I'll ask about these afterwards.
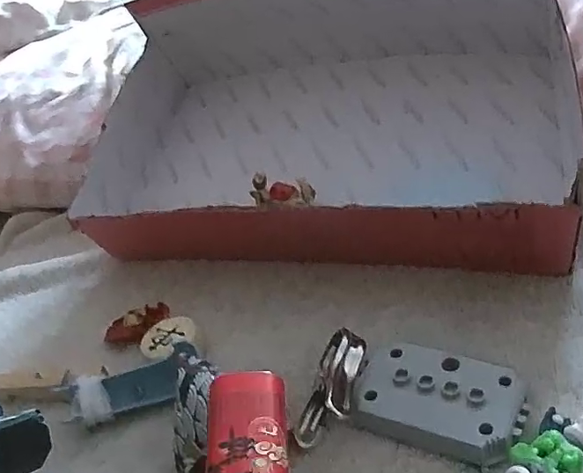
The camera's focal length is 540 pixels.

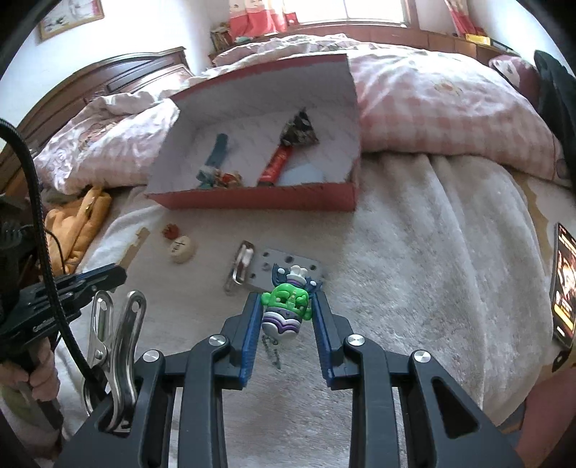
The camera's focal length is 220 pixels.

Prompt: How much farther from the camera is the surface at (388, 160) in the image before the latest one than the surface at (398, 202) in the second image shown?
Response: 100 millimetres

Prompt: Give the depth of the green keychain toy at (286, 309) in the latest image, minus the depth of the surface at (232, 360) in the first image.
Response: -128 millimetres

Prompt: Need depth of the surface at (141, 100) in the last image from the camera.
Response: approx. 553 millimetres

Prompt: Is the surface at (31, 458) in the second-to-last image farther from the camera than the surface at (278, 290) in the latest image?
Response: yes

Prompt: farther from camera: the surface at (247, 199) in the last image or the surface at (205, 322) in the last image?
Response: the surface at (247, 199) in the last image

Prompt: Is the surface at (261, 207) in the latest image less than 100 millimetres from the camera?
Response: no

